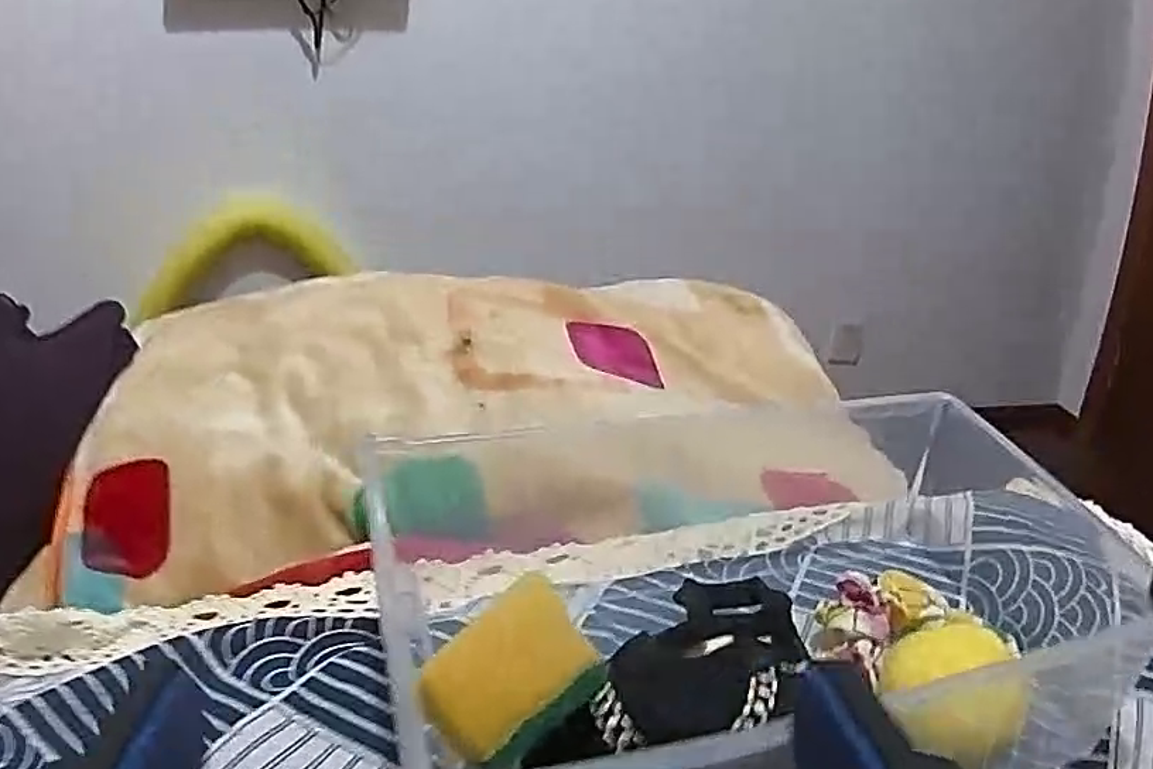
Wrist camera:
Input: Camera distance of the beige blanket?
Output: Approximately 676 millimeters.
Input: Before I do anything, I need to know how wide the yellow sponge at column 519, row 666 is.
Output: Approximately 40 millimeters.
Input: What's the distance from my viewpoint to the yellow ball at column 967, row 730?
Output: Approximately 212 millimeters.
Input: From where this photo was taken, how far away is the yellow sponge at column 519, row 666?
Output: Approximately 191 millimeters.
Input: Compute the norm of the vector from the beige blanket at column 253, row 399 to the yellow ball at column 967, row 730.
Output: Approximately 581 millimeters.
